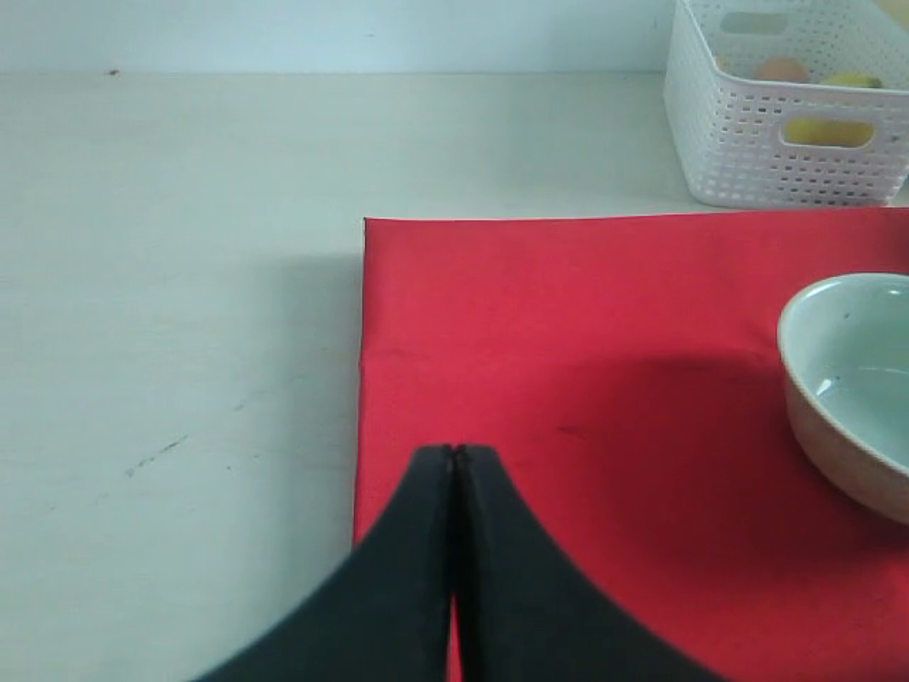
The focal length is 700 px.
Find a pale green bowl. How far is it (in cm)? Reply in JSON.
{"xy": [851, 384], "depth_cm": 31.6}
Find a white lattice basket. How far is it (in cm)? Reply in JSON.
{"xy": [796, 115], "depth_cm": 42.2}
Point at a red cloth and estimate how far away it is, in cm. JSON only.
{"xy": [597, 425], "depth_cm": 31.2}
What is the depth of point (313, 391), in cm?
34.1
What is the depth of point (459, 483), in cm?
10.0
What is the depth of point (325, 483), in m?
0.300
